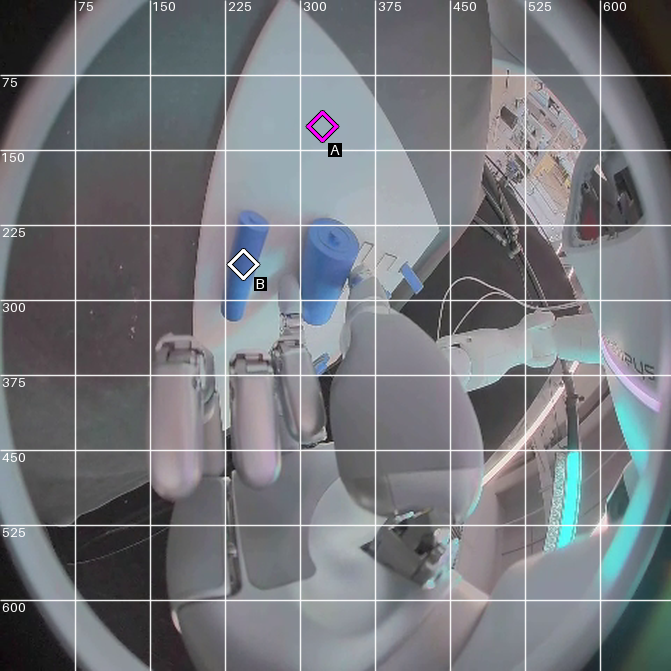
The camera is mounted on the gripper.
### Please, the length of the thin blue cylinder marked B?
49 millimeters

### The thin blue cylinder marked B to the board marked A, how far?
64 millimeters

